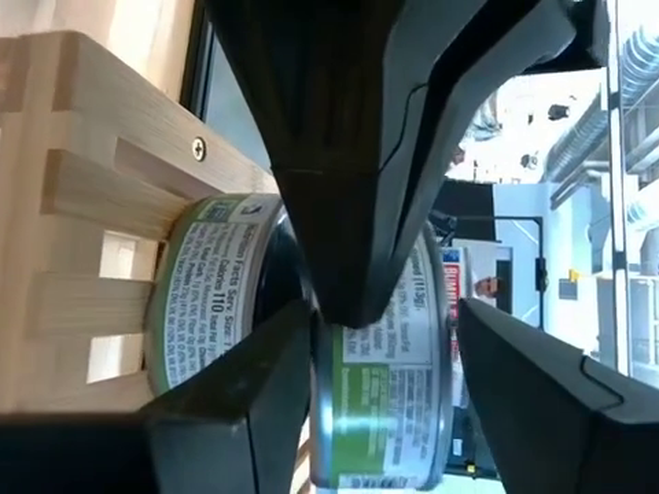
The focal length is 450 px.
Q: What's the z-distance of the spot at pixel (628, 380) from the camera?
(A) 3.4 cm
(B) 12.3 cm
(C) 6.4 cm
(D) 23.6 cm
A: C
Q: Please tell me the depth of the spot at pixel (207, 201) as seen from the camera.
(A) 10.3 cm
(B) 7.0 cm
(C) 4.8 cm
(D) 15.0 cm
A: D
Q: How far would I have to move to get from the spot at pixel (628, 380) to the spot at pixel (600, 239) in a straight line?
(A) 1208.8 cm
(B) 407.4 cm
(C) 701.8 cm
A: B
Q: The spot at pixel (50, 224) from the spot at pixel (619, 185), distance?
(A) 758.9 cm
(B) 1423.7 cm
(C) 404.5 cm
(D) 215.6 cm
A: C
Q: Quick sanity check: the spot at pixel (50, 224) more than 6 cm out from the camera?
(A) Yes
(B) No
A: A
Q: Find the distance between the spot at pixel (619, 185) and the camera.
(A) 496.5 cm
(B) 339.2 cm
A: B
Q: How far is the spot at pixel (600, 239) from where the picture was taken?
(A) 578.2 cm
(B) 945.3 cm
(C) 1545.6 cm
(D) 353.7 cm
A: D
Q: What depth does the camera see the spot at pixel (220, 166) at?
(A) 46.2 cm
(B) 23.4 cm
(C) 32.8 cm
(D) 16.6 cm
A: D
